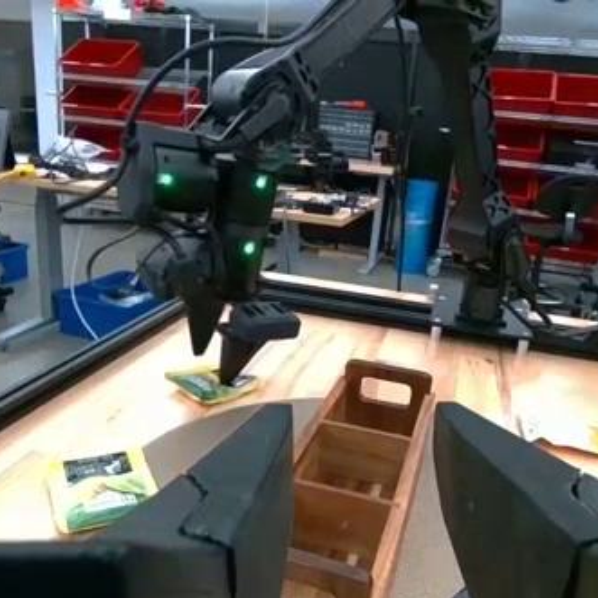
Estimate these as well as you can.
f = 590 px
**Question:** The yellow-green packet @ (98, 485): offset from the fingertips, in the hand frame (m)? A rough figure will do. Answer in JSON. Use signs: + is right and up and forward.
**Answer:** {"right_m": -0.15, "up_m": -0.17, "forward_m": 0.23}

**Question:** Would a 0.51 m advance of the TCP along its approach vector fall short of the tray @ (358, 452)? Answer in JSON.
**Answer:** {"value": false}

